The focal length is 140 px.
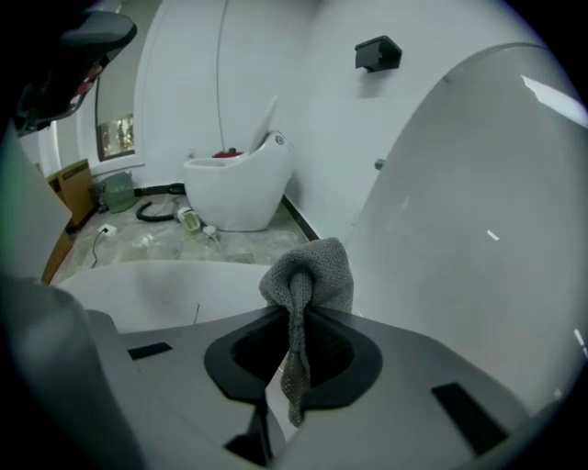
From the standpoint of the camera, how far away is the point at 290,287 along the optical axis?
0.328ft

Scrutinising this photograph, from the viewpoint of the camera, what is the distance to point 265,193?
2.579 feet

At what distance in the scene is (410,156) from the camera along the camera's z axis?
0.12 m

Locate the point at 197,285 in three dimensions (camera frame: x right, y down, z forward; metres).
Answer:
(-0.102, 0.051, 0.119)

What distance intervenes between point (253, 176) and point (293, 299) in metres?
0.75

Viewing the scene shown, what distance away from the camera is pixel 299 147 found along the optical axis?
107.2cm

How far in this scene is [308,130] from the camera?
0.92 meters

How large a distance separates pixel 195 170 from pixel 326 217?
800 millimetres

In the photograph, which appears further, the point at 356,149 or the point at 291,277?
the point at 356,149

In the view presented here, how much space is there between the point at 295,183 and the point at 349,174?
0.64 metres

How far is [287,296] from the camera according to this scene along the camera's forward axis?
0.315 feet

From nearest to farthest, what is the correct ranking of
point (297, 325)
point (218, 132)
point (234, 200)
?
point (297, 325)
point (234, 200)
point (218, 132)

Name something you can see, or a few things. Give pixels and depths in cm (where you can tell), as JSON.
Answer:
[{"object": "grey knitted cloth", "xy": [308, 275], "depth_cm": 10.2}, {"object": "seat", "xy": [156, 285]}, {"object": "lid", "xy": [469, 230]}]

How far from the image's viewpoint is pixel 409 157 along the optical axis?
0.380ft

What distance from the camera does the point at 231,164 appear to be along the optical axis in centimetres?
64.0

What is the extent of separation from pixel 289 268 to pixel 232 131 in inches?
64.81

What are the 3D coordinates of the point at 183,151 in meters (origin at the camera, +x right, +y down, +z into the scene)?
(-1.168, -0.863, 1.058)

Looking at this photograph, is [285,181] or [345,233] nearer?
[345,233]
